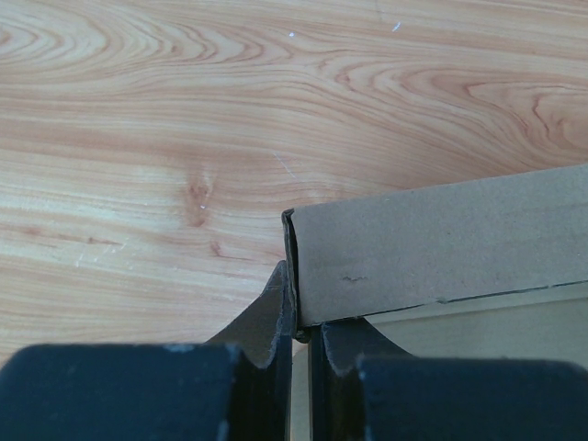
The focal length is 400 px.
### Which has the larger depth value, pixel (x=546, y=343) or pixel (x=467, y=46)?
Pixel (x=467, y=46).

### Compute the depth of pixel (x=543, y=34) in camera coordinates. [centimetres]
23.2 cm.

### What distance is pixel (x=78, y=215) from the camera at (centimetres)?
24.2 cm.

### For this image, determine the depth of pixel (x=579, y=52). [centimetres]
22.9 cm.

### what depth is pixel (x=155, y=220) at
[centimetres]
23.7 cm.

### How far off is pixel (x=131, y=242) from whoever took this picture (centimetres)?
23.7 cm.

